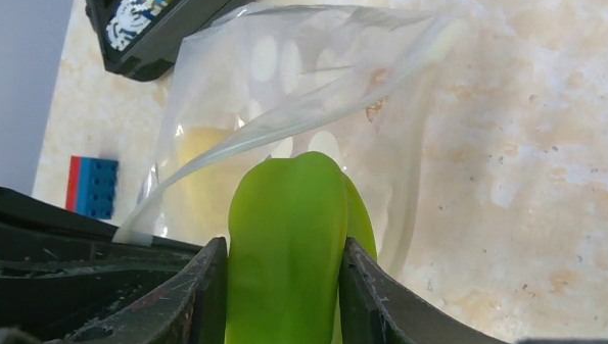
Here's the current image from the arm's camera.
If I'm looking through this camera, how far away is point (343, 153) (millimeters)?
305

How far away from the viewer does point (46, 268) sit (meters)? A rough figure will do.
0.11

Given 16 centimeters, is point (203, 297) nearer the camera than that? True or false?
true

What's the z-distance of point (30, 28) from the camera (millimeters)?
571

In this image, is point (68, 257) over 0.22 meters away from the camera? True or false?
false

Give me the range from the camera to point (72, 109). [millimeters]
528

